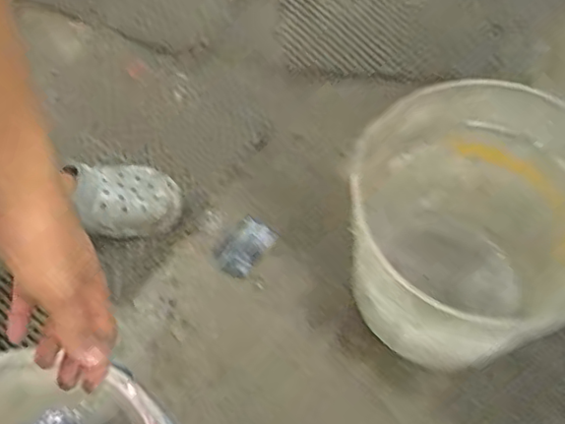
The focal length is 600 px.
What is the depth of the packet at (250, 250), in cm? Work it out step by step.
Opposite edges: (264, 224), (222, 272)
True span: about 10.5 cm
Span in pixels = sqrt((264 - 222)^2 + (272 - 224)^2) = 64 px
Depth = focal length * true span / span in pixels = 600 * 10.5 / 64 = 98.4 cm
